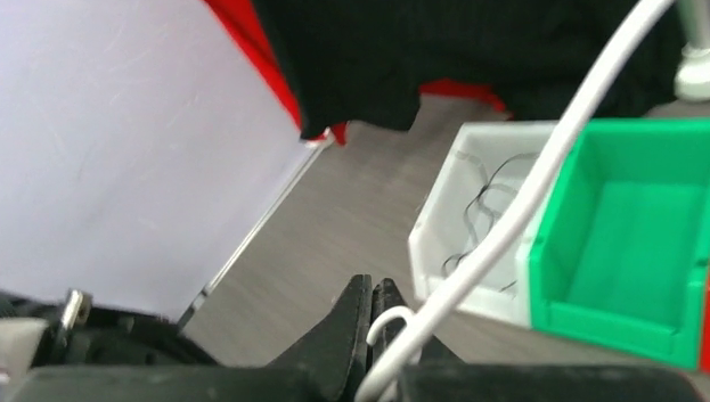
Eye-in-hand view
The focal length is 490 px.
How much distance separates the camera from the point at (x=258, y=289)? Round it. Reply in plain English.
=> About 0.68 m.
Estimate the distance between the camera and the point at (x=466, y=1). Round it. Reply in plain English.
=> The point at (x=466, y=1) sits about 0.46 m away.
The point at (x=622, y=312) or the point at (x=404, y=146): which one is nearer the camera? Reply in plain English.
=> The closer one is the point at (x=622, y=312).
For the point at (x=256, y=248) and the point at (x=76, y=62), which is farther from the camera? Reply in plain English.
=> The more distant is the point at (x=256, y=248).
Find the distance between the point at (x=89, y=5) and the camera. Round it. Reply in plain English.
=> I'd estimate 0.63 m.
